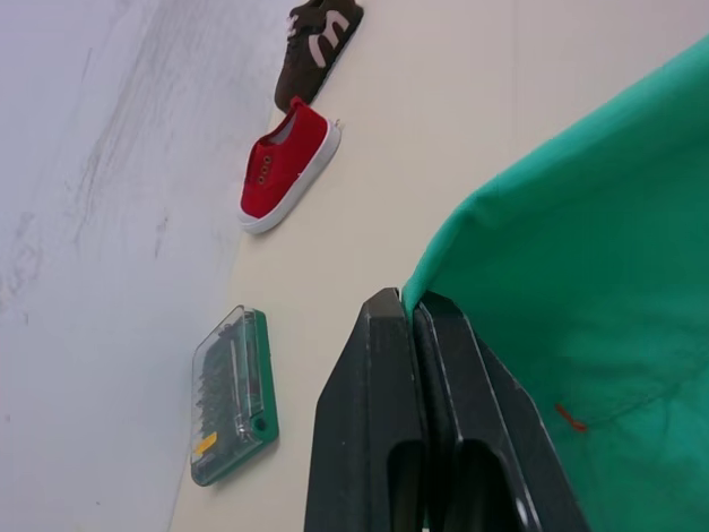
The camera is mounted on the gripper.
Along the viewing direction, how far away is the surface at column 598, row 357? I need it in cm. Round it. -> I'd say 10 centimeters.
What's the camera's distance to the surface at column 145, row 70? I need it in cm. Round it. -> It's roughly 61 centimeters from the lens.
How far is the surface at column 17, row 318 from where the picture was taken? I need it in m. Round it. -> It's 0.44 meters away.
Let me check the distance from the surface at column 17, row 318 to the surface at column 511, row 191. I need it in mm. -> Best guess: 516 millimeters.
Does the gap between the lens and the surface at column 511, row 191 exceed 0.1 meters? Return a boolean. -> False
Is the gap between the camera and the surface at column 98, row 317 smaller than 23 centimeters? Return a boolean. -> False
